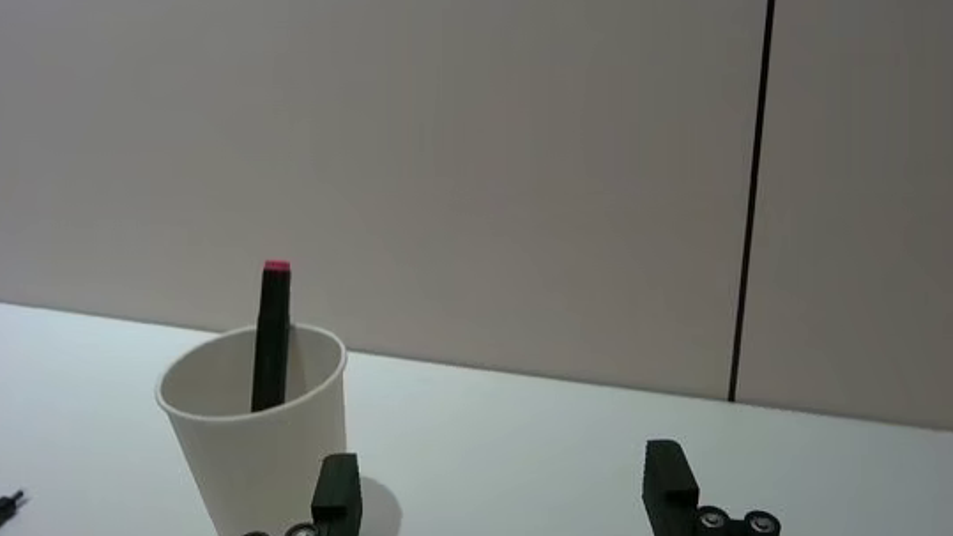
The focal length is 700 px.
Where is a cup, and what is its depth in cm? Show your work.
Pixel: (259, 432)
Edge pixels: (188, 465), (343, 396)
Size in the image = √((343 - 188)² + (465 - 396)²) = 170 px
Real size ≈ 7.6 cm
Distance = focal length · real size / size in the image = 700 · 7.6 / 170 = 31.3 cm
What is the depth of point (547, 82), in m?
0.443
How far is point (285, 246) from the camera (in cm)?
55.4
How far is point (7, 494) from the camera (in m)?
0.429
